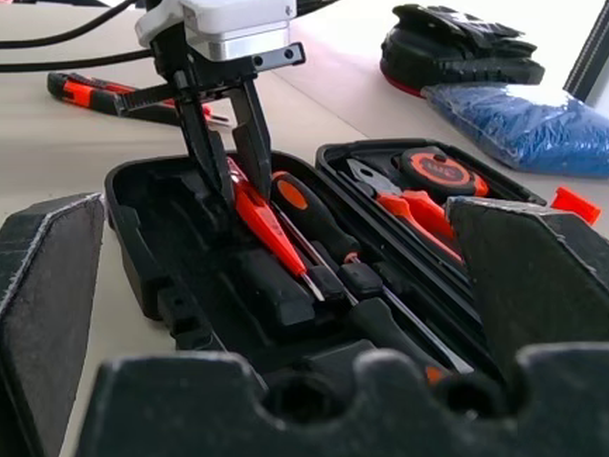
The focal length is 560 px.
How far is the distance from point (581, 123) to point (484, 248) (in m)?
0.524

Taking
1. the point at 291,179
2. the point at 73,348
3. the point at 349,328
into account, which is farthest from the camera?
the point at 291,179

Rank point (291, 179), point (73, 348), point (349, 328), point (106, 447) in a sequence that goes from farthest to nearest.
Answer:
point (291, 179) > point (349, 328) > point (73, 348) > point (106, 447)

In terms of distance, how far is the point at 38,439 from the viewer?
6.5cm

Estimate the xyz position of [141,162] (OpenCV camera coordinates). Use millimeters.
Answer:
(-99, -40, 327)

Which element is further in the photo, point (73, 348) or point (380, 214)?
point (380, 214)

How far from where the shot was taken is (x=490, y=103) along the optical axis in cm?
57.5

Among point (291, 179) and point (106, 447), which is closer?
point (106, 447)

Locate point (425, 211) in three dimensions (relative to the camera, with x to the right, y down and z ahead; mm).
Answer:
(77, -12, 369)

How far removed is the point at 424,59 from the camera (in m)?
0.640

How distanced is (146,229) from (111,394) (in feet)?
0.883

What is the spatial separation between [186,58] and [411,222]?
0.165 meters

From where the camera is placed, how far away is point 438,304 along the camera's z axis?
0.294 m

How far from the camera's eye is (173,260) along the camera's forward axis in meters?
0.292

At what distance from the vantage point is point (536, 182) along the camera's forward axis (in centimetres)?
54.4

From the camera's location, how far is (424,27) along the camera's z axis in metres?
0.674

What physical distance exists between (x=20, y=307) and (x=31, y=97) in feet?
1.468

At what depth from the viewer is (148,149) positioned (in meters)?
0.416

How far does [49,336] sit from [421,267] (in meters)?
0.258

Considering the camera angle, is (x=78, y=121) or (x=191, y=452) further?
(x=78, y=121)

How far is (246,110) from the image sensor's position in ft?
1.025

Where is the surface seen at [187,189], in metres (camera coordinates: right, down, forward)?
(-0.070, -0.024, 0.329)

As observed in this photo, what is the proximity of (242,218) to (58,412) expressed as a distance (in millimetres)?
248
